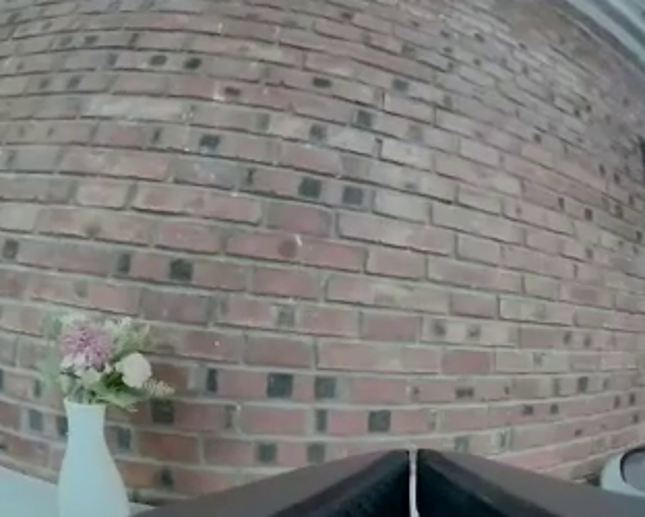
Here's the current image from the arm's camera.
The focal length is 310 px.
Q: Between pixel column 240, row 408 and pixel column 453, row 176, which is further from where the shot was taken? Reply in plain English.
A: Between pixel column 453, row 176 and pixel column 240, row 408, the object deeper in the scene is pixel column 453, row 176.
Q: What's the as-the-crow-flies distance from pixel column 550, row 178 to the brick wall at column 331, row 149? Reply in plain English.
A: The distance of pixel column 550, row 178 from the brick wall at column 331, row 149 is about 0.591 m.
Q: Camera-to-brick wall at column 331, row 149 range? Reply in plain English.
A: The brick wall at column 331, row 149 sits 0.634 m from the camera.
